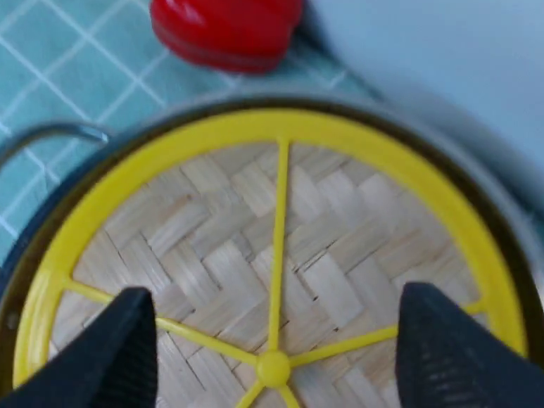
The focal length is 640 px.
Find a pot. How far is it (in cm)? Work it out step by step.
Location: (165, 219)
Edge pixels: (268, 94), (272, 350)
Size in the image = √((272 - 268)² + (350 - 94)²) = 256 px
Actual size ≈ 11.6 cm
Distance = focal length · actual size / size in the image = 640 · 11.6 / 256 = 29.0 cm
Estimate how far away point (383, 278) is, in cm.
26.0
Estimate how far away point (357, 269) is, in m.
0.26
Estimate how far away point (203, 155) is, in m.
0.28
